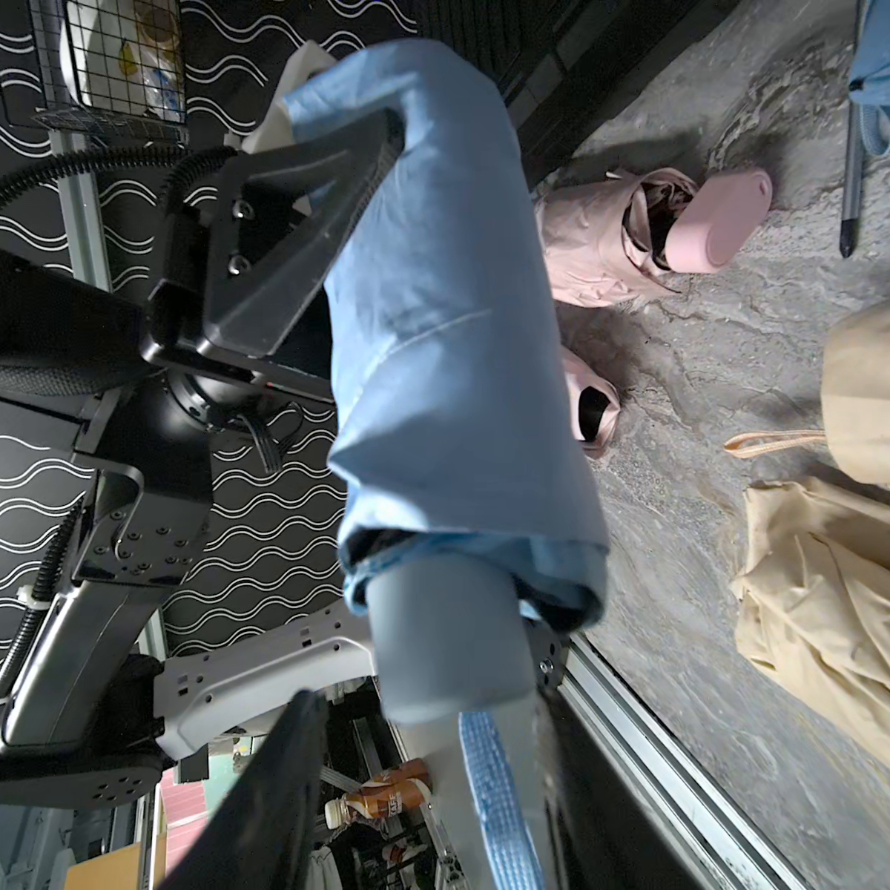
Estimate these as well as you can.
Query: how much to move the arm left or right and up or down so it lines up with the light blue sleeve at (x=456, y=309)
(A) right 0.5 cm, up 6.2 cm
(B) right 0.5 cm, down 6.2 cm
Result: (A)
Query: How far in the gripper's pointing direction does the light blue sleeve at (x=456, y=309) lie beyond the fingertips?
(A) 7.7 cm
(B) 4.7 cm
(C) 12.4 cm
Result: (B)
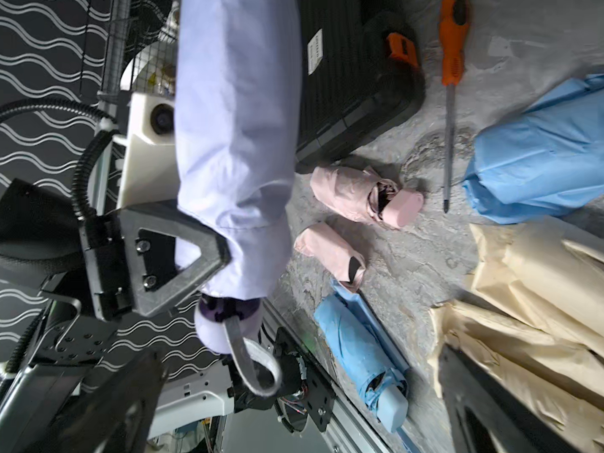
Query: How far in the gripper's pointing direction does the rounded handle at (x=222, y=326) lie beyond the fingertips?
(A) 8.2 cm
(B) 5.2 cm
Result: (B)
